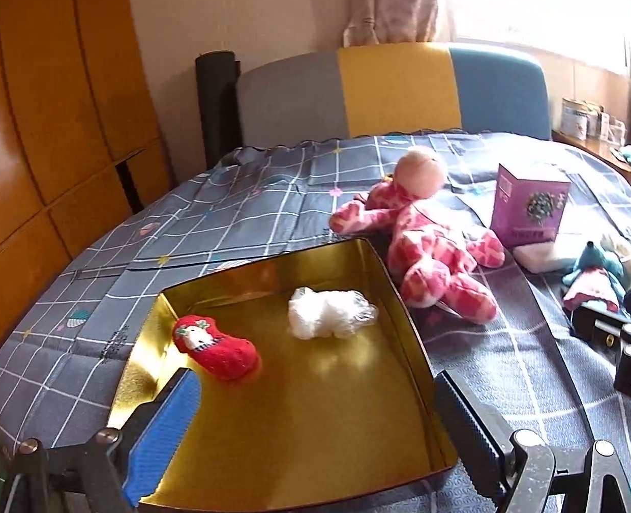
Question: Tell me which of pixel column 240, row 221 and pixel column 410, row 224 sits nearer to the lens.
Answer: Pixel column 410, row 224.

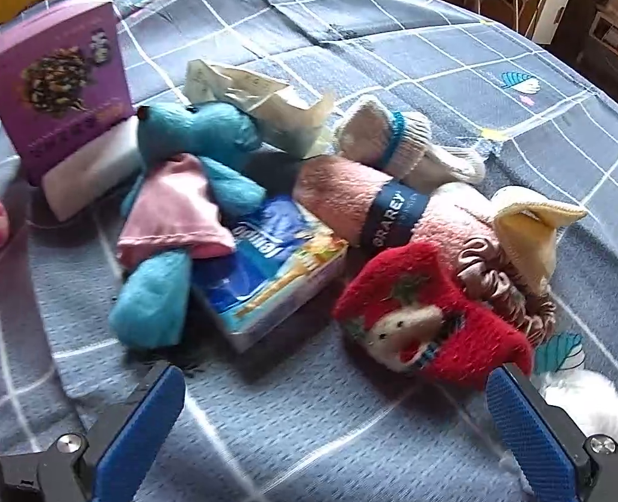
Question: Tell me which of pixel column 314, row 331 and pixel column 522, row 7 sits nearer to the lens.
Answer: Pixel column 314, row 331.

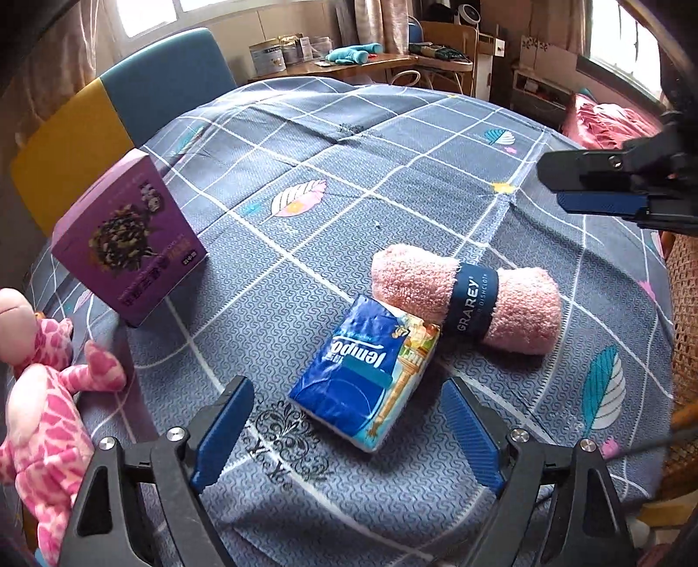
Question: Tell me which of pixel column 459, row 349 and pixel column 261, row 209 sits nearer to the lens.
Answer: Pixel column 459, row 349.

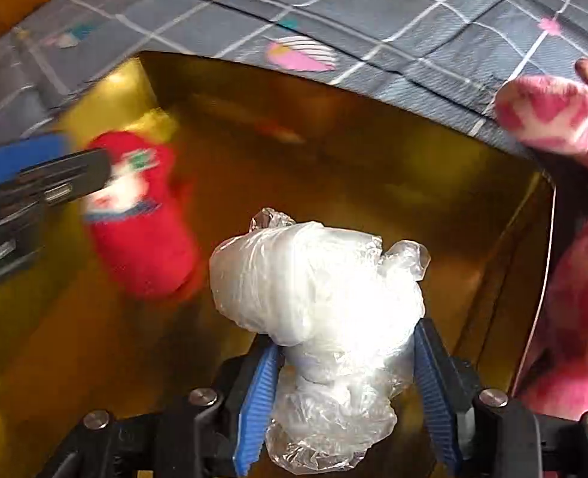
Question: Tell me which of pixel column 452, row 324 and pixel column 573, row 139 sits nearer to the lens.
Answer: Pixel column 573, row 139.

